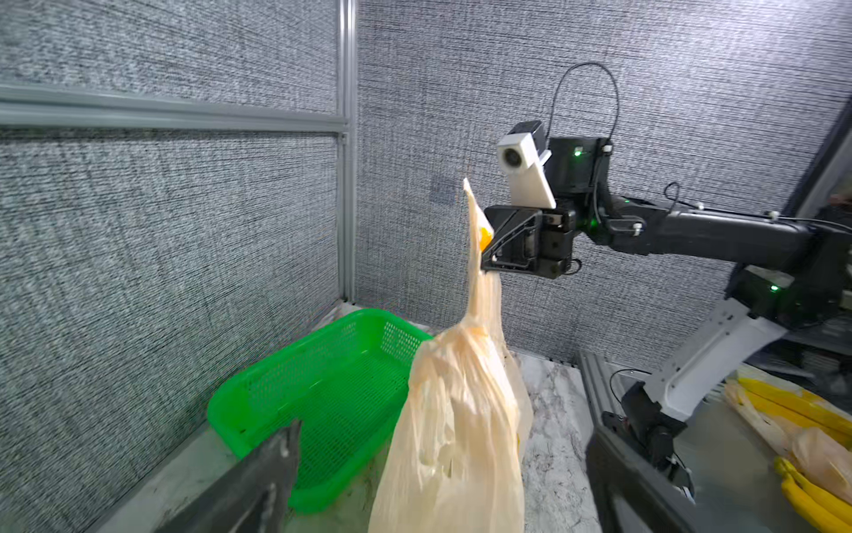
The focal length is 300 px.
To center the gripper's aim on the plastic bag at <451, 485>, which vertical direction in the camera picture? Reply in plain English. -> Down, as the camera sees it.
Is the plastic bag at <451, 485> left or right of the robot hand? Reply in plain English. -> For the plastic bag at <451, 485>, it's right.
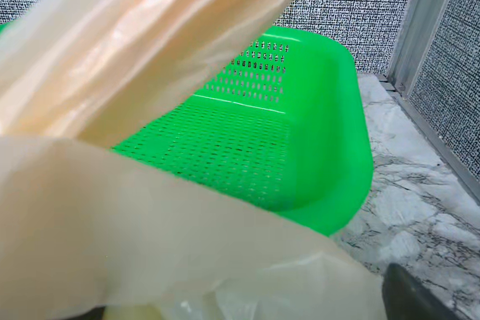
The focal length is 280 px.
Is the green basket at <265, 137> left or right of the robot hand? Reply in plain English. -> For the green basket at <265, 137>, it's right.
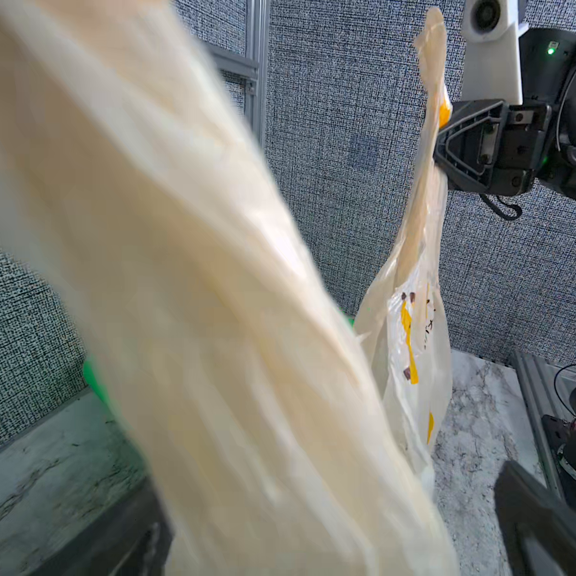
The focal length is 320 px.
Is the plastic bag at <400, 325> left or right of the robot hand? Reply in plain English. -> For the plastic bag at <400, 325>, it's right.
